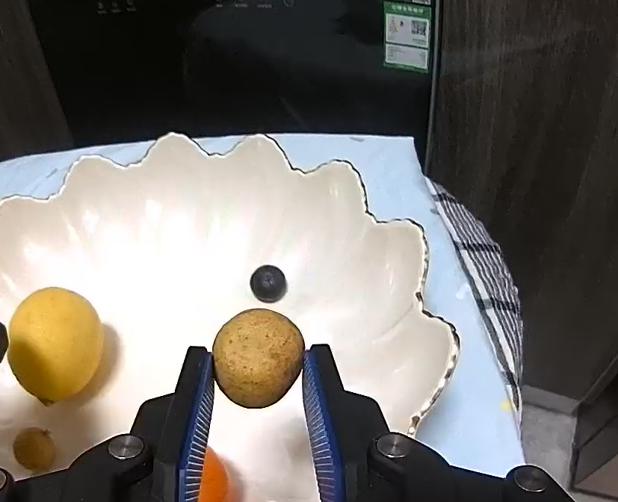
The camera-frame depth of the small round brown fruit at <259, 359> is 0.112 metres.
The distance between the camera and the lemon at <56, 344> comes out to 0.193 metres.
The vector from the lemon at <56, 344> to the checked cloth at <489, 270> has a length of 0.257 metres.
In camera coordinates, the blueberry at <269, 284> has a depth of 0.259 metres.
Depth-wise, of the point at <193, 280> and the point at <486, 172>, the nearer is the point at <193, 280>.
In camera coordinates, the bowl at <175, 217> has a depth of 0.286 metres.
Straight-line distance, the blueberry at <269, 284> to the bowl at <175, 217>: 0.080 metres.
